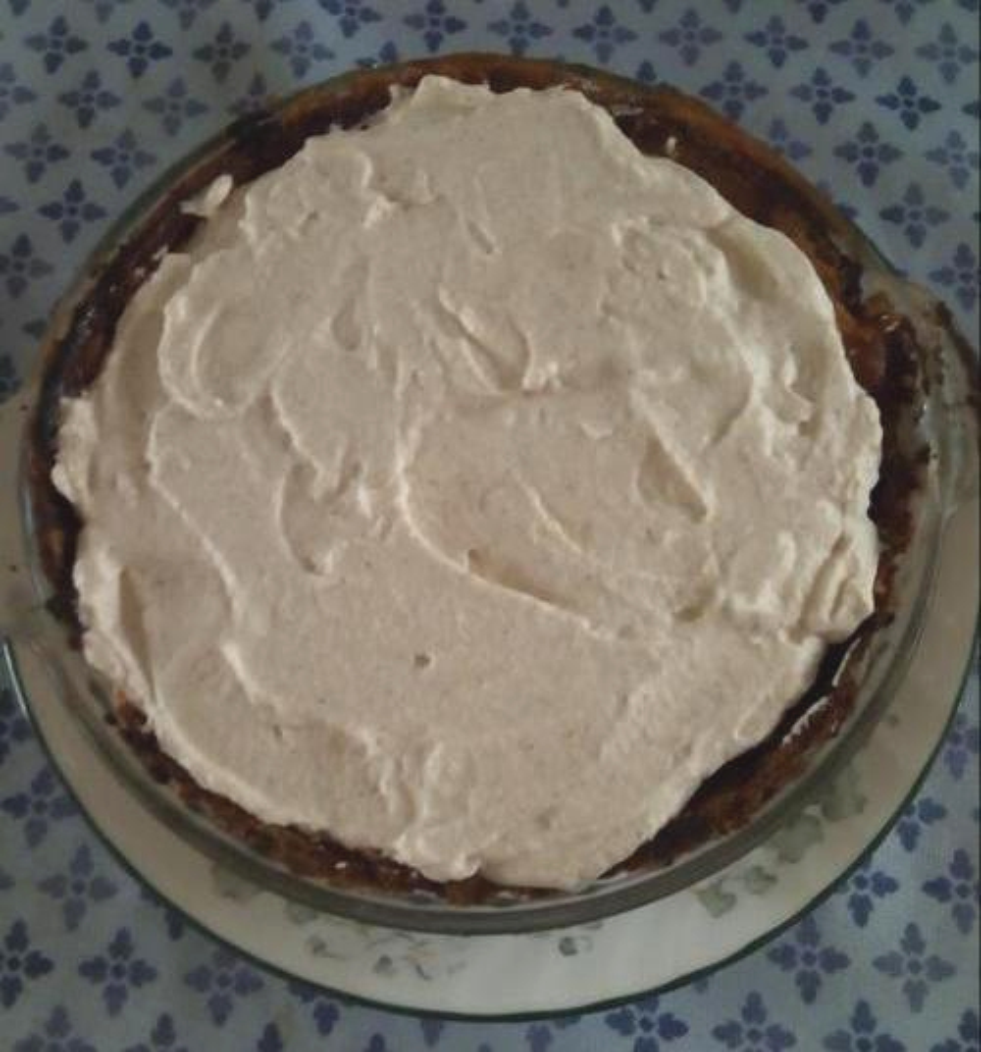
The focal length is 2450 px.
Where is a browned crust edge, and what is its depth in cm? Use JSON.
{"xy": [654, 134], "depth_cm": 64.0}
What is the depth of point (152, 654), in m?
0.60
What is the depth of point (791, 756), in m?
0.61
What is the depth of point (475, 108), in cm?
62.3
